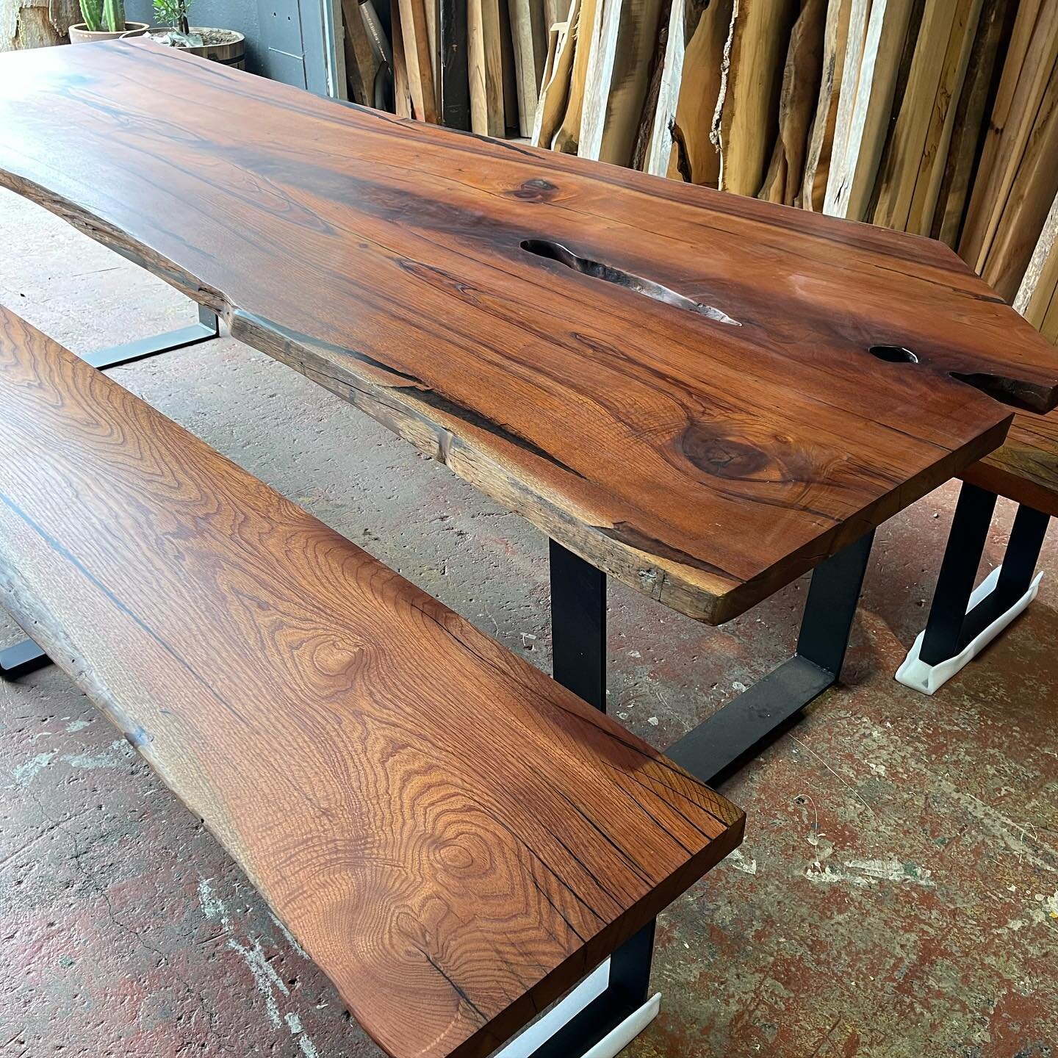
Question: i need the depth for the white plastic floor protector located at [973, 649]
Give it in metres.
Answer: around 2.96 metres

